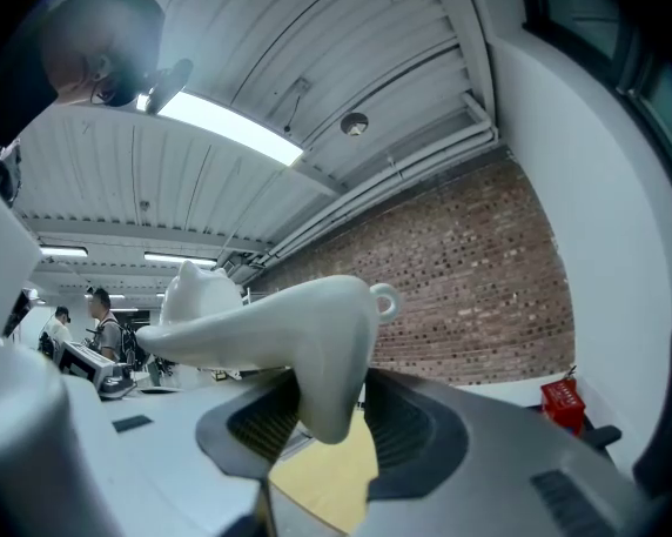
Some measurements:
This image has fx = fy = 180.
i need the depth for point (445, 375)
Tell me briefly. The z-distance from the camera to point (445, 375) is 139 cm.
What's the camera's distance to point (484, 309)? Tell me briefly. Judging by eye, point (484, 309) is 128 cm from the camera.
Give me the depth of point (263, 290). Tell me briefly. The camera depth at point (263, 290) is 373 cm.
